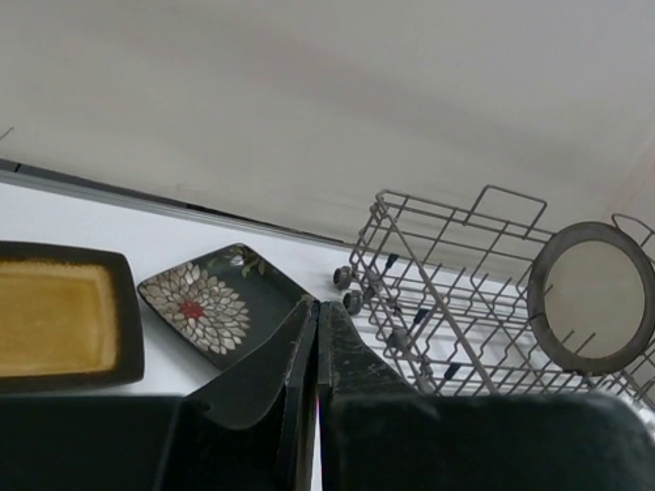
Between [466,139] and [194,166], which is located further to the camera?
[466,139]

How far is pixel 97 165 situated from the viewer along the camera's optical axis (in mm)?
722

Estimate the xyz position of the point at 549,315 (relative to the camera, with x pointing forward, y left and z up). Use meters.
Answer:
(0.745, -0.329, -0.103)

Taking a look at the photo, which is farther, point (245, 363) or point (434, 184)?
point (434, 184)

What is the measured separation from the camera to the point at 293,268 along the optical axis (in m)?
0.754

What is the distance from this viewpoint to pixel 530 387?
0.740 metres

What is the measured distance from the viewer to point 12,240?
1.817 ft

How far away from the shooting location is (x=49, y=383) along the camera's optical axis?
0.449m

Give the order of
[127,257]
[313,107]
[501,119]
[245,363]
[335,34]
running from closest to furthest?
[245,363] < [127,257] < [335,34] < [313,107] < [501,119]

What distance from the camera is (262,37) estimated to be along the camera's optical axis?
66.8 centimetres

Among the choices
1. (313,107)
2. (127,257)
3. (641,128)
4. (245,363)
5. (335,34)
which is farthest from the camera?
(641,128)

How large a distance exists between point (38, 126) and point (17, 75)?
67mm

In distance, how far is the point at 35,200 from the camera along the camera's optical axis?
65.5 centimetres

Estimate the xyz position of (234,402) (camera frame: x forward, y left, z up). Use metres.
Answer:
(0.076, 0.014, -0.023)

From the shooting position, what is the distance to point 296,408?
0.253 ft

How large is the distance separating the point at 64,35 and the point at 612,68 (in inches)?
31.67

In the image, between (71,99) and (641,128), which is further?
(641,128)

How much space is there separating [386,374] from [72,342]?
0.491 m

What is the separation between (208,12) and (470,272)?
2.123ft

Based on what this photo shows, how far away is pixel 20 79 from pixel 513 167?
0.756 metres

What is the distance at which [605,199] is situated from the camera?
3.277 feet

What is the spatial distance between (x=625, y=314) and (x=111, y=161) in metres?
0.729

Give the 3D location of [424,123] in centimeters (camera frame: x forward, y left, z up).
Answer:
(80.1, -15.2, 19.1)
